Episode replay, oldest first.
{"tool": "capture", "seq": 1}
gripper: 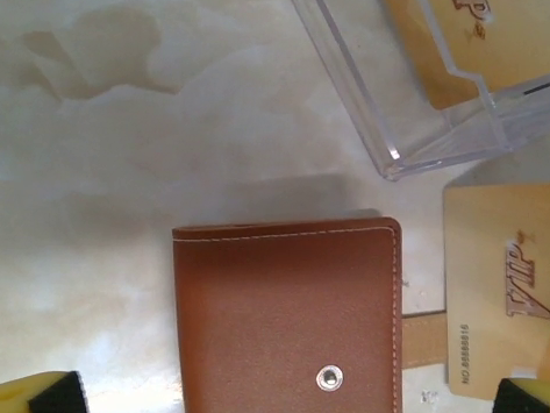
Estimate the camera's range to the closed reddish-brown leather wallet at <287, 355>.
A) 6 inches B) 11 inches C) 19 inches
A) 6 inches

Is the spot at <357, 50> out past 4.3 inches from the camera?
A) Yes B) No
A) Yes

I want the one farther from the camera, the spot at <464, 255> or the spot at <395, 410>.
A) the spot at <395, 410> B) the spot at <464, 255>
B) the spot at <464, 255>

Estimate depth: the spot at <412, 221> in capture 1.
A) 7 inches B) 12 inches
A) 7 inches

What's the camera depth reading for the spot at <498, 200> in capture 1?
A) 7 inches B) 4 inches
A) 7 inches

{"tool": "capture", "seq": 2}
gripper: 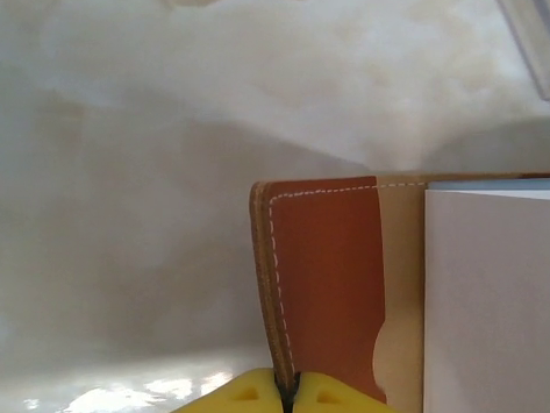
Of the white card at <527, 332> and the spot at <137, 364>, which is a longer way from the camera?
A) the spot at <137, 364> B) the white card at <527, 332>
A) the spot at <137, 364>

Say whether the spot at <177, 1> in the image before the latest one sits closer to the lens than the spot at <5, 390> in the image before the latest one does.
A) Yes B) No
B) No

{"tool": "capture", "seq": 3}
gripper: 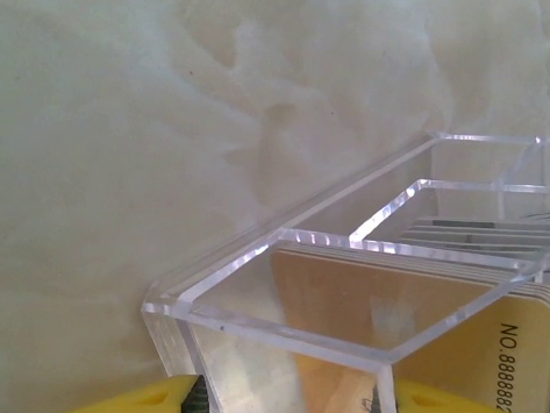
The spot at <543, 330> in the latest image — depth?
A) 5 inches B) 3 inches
B) 3 inches

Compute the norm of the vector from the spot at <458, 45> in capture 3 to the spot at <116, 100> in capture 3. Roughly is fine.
4 inches.

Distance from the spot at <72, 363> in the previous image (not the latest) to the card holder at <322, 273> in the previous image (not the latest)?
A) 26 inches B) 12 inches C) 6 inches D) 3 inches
D) 3 inches

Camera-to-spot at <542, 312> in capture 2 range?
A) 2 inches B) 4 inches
B) 4 inches

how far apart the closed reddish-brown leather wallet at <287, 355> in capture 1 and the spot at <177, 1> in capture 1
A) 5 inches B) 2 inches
A) 5 inches

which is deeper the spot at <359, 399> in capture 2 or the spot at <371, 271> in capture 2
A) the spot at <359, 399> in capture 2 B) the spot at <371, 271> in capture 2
B) the spot at <371, 271> in capture 2

